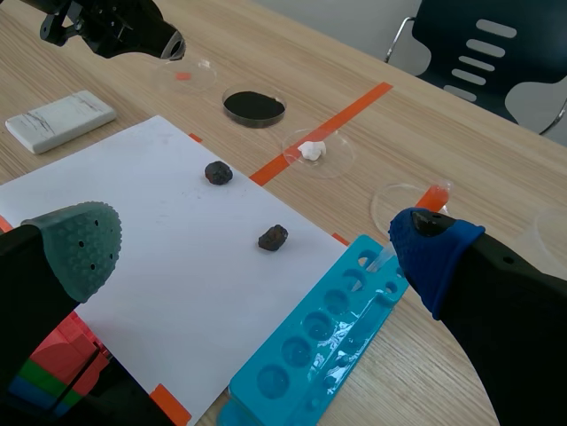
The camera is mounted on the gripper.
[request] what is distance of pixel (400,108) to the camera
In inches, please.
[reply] I'd say 20.8 in.
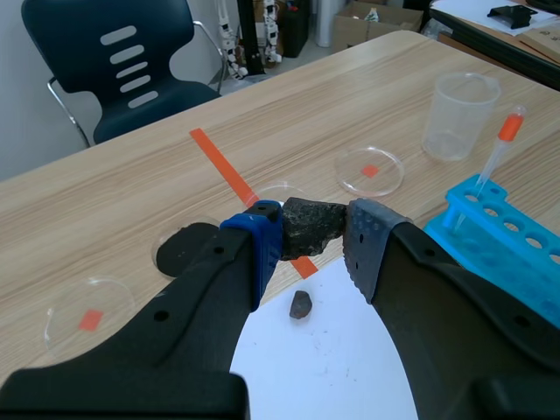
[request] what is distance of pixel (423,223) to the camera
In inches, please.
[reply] I'd say 16.0 in.
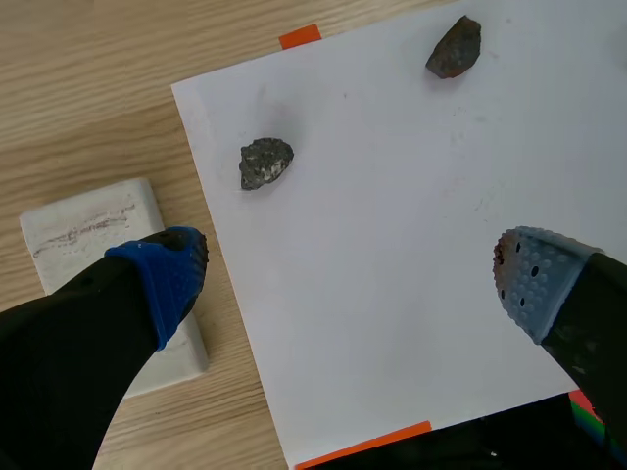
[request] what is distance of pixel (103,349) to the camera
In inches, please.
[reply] I'd say 3.0 in.
